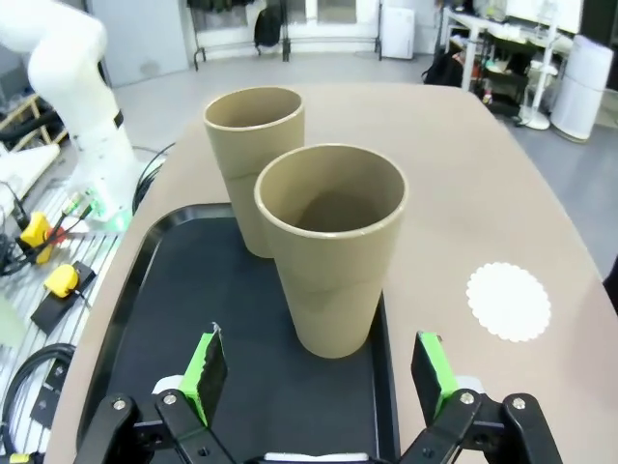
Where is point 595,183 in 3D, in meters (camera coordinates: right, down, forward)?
(1.951, -0.428, 1.810)

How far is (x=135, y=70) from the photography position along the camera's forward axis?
329.8 centimetres

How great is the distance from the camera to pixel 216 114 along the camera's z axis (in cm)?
28.5

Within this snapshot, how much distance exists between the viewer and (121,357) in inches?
11.37

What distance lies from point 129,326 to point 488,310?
35.5cm

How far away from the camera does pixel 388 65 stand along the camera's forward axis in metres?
3.171

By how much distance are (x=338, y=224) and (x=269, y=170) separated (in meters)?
0.078

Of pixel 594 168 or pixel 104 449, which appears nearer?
pixel 104 449

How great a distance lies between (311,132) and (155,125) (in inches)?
96.09

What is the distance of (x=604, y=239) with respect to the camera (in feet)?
4.827

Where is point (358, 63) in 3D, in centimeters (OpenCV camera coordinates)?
(48.4, -185.1, 321.2)

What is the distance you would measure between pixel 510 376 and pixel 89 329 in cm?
41.2

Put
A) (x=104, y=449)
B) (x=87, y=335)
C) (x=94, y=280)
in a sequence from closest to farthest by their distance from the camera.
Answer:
(x=104, y=449)
(x=87, y=335)
(x=94, y=280)

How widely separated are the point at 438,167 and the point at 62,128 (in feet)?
10.729

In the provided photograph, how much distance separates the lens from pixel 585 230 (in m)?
1.524

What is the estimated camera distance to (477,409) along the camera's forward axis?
8.4 centimetres

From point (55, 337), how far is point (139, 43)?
12.486ft

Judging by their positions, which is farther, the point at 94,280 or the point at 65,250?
the point at 65,250

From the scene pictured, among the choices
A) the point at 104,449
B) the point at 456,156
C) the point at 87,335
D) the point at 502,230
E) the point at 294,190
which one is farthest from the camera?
the point at 456,156

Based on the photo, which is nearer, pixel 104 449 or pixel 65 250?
pixel 104 449

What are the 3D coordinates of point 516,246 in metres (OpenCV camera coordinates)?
(0.240, 0.000, 0.362)

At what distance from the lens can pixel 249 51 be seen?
11.558ft

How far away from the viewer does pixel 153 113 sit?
2.677 m
